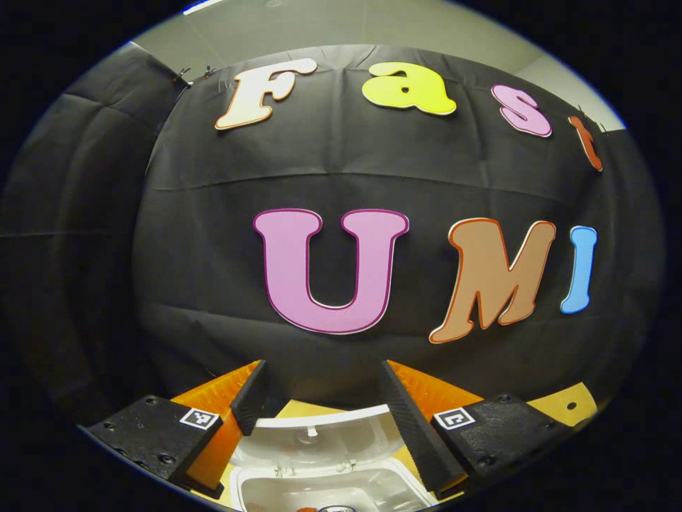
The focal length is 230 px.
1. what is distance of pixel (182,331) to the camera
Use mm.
471 mm
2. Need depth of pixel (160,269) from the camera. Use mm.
458 mm
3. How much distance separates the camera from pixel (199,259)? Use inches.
18.2 in
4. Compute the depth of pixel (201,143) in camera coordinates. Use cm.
44.1 cm
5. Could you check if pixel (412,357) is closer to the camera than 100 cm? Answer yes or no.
Yes
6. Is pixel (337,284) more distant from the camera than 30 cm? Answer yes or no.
Yes
